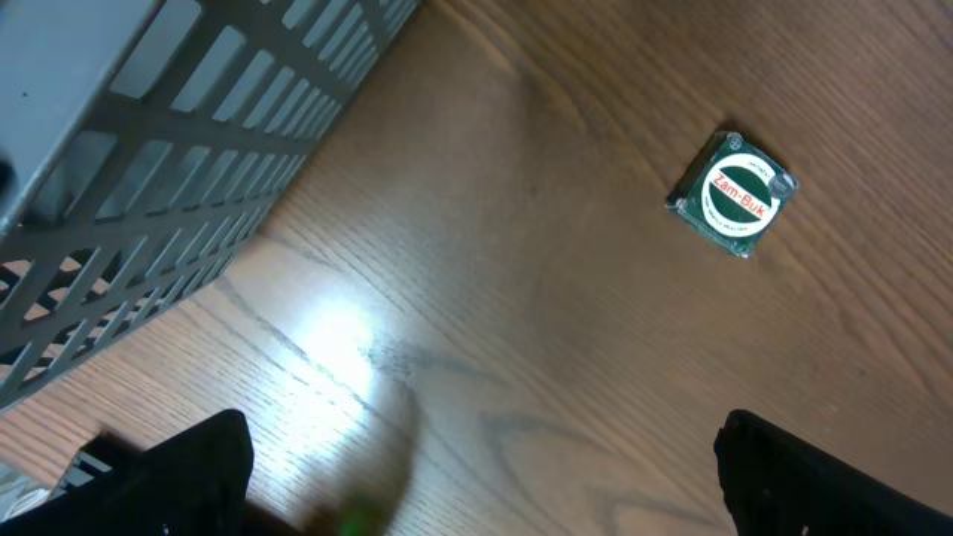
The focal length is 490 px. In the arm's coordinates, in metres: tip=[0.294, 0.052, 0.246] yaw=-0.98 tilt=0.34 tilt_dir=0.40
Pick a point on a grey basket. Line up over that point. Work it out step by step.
Grey basket: pixel (140, 194)
Where the gripper would land: (454, 272)
Offset right in the picture ≈ -0.099 m
Offset up in the picture ≈ 0.050 m
Picture right, in the arm's axes = (cos(yaw), sin(yaw)) = (cos(-0.98), sin(-0.98)) = (0.557, -0.830)
Picture up, in the arm's axes = (-sin(yaw), cos(yaw)) = (0.830, 0.557)
Move = offset right × picture right + offset up × picture up = -0.099 × (0.557, -0.830) + 0.050 × (0.830, 0.557) = (-0.014, 0.110) m
Target = tip + move = (0.294, 0.052) + (-0.014, 0.110) = (0.280, 0.162) m
Distance to move = √((-0.014)² + 0.110²) = 0.111 m
Already lined up (within 0.02 m)? 0.111 ≥ 0.02, so no
